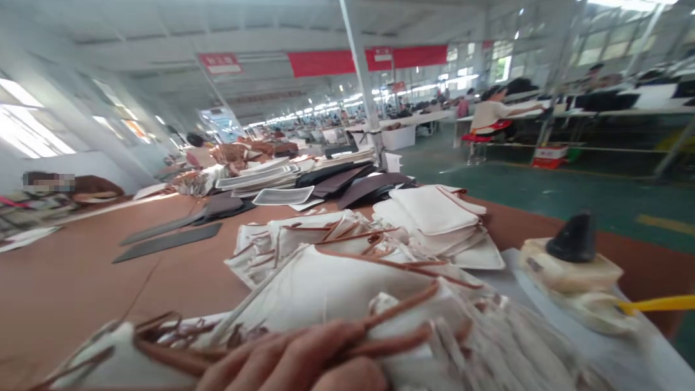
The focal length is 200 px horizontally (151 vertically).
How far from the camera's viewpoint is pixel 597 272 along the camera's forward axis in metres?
0.317

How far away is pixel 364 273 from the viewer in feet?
0.770

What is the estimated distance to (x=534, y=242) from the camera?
1.356ft

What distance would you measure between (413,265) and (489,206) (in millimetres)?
753

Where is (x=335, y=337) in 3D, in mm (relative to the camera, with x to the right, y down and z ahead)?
(-8, 120, 123)

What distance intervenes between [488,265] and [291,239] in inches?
20.43

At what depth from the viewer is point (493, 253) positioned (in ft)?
1.589

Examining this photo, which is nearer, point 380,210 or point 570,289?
point 570,289

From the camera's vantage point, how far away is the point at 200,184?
1.744 meters

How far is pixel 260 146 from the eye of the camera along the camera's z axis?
71.37 inches

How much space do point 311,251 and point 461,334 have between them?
8.62 inches

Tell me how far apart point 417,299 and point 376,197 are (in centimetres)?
84.5

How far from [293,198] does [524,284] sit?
1095mm

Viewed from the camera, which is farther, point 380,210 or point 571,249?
point 380,210

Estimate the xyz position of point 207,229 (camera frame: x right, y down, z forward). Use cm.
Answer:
(-72.0, 23.6, 110.8)

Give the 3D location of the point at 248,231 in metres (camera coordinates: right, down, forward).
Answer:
(-0.332, 0.164, 0.713)

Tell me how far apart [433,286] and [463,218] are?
45.0cm

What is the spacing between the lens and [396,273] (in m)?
0.225

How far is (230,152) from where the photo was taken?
5.545 ft

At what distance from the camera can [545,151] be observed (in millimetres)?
2506

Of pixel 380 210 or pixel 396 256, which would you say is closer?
pixel 396 256
